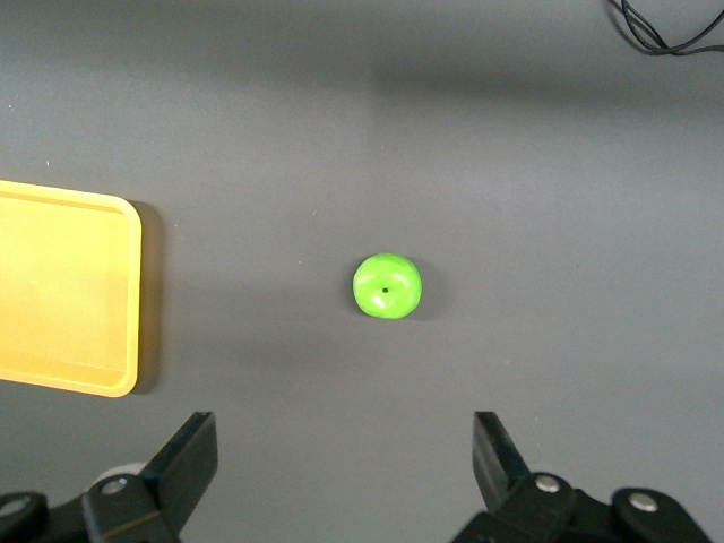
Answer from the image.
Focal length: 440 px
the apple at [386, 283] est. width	3.0 in
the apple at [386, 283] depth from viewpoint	18.7 in
